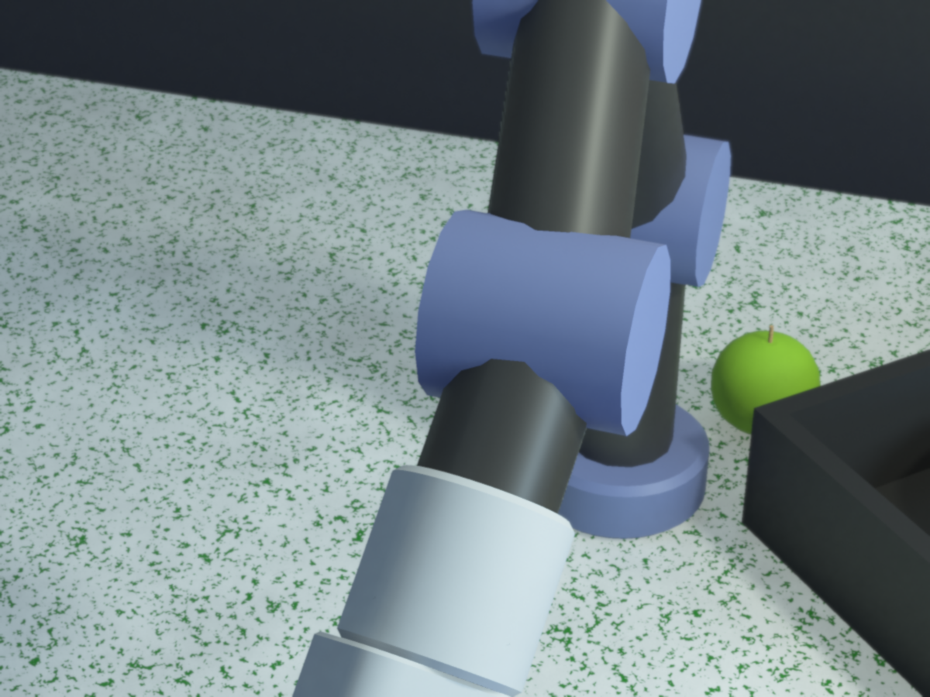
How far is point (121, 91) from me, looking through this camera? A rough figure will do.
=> The depth is 150 cm.
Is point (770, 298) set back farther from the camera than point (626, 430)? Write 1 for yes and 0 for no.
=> 1
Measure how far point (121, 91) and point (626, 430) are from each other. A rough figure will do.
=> approx 83 cm
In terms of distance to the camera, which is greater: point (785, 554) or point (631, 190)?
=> The more distant is point (785, 554).
